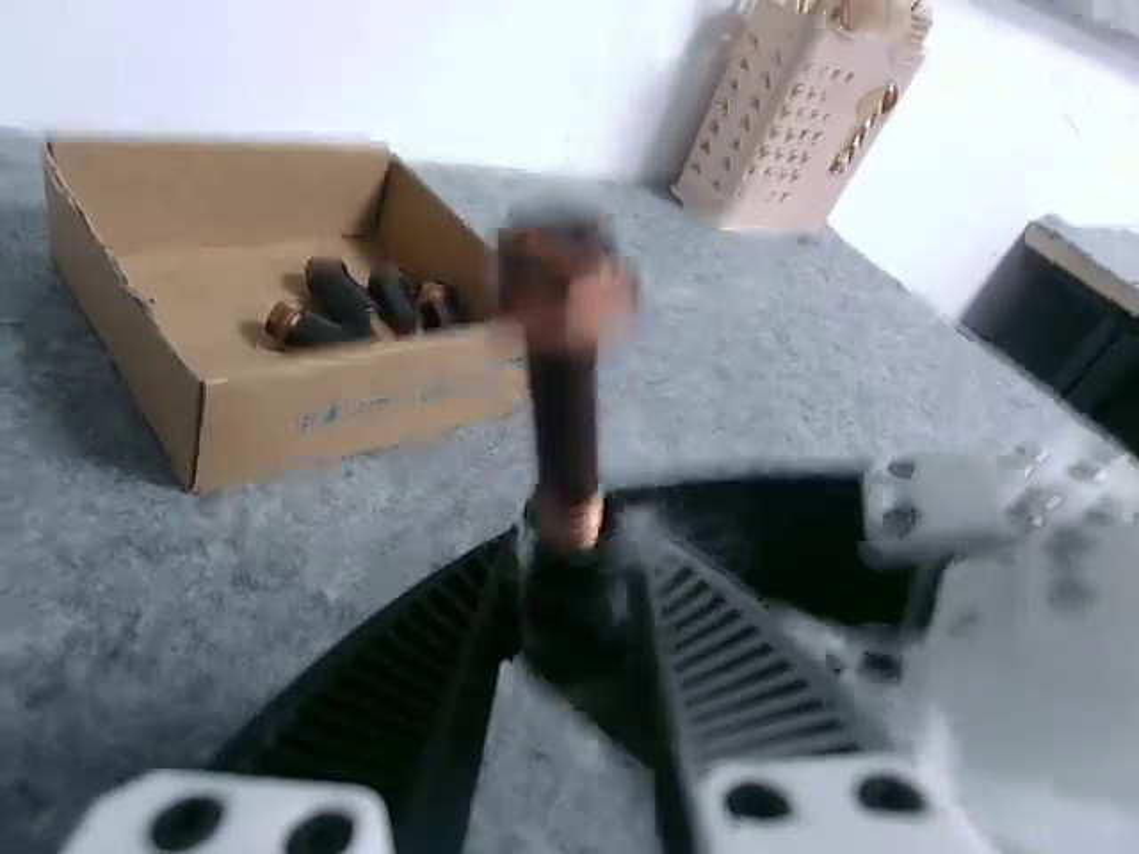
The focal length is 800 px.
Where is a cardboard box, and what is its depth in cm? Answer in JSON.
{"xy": [180, 239], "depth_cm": 36.3}
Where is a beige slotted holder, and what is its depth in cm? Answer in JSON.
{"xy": [808, 89], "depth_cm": 57.4}
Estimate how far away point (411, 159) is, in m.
0.53
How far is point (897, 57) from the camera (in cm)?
59.7
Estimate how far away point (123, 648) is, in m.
0.22
